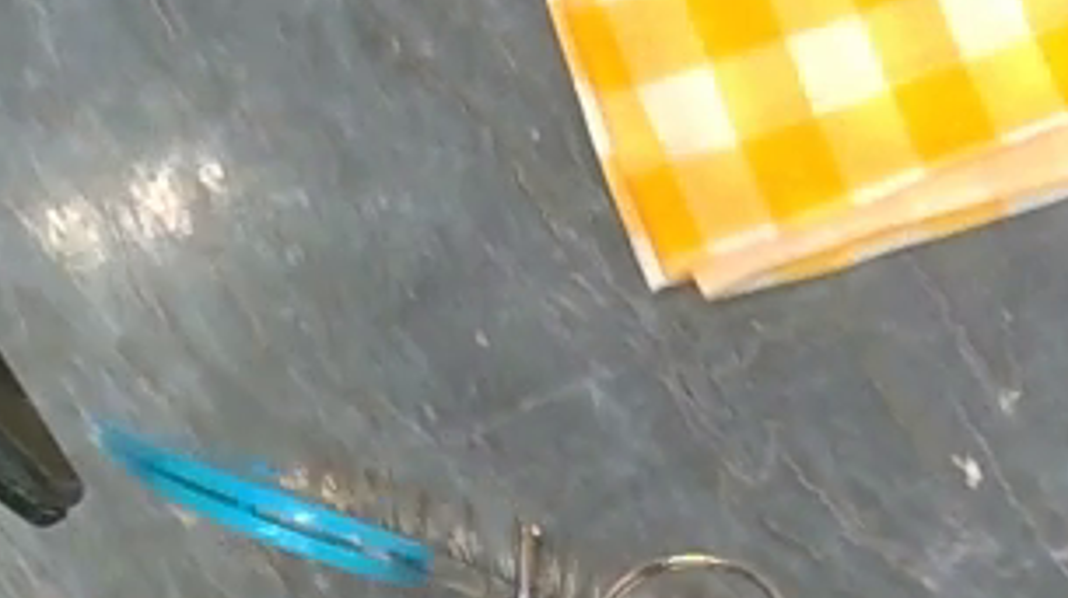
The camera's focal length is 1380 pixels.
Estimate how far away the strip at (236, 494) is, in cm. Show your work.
True size ≈ 9.9 cm
Endpoints: (95, 430), (423, 579)
Apparent size = √((423 - 95)² + (579 - 430)²) = 360 px
Depth = focal length · true size / apparent size = 1380 · 9.9 / 360 = 38.0 cm
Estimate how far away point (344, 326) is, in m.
0.388
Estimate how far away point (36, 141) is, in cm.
37.6
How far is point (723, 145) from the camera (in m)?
0.401
